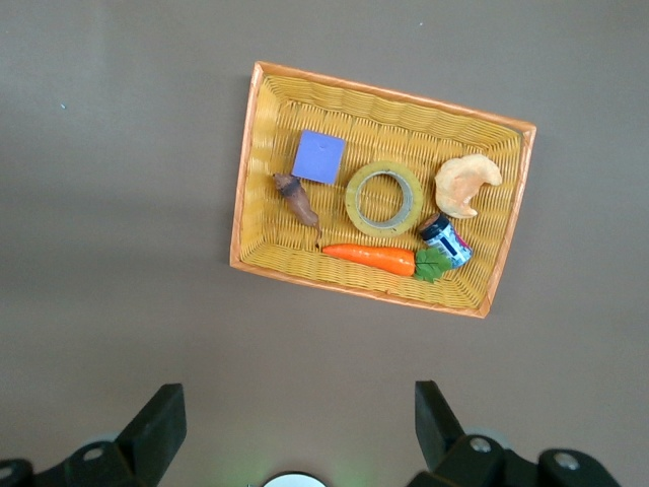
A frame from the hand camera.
The left/right displacement of the purple cube relative to the tool tip is 0.4 cm to the right.
Along the gripper's pointing direction, the purple cube lies ahead of the fingertips by 38.9 cm.
The tape has a depth from the camera of 57.3 cm.
Seen from the hand camera, aiming at the purple cube calls for a shift up.
To be in line with the tape, the fingertips should slide 12.4 cm to the right.
